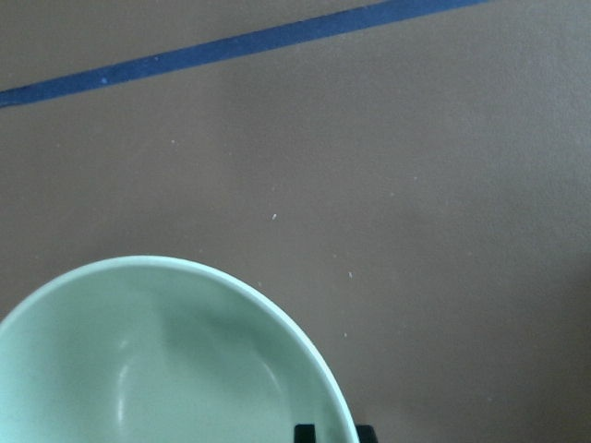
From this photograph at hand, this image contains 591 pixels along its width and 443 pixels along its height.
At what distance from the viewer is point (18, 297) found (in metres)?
0.203

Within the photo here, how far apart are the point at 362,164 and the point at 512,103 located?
0.064 m

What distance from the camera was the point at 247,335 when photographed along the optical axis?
177mm

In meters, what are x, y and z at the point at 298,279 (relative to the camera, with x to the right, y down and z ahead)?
(0.001, 0.025, 0.180)

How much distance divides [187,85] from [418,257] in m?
0.129

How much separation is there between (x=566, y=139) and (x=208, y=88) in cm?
15.2

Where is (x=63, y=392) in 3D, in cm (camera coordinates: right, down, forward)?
(-9.5, 7.0, 17.3)

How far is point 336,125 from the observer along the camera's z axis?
0.603 ft

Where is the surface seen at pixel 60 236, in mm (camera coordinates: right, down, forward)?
(-112, 8, 202)

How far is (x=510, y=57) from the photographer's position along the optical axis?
0.174 meters

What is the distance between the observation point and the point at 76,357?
17.2cm

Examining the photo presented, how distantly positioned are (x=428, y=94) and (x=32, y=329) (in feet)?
0.600

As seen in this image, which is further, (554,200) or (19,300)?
(19,300)

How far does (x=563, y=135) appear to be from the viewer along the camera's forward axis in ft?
0.550

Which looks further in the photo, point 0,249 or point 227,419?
point 0,249

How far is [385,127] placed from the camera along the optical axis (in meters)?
0.180

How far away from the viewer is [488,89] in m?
0.174

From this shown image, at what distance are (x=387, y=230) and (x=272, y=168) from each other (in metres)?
0.056

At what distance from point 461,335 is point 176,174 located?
5.46 inches

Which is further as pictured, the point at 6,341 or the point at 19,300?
the point at 19,300

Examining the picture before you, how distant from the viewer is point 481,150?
172mm
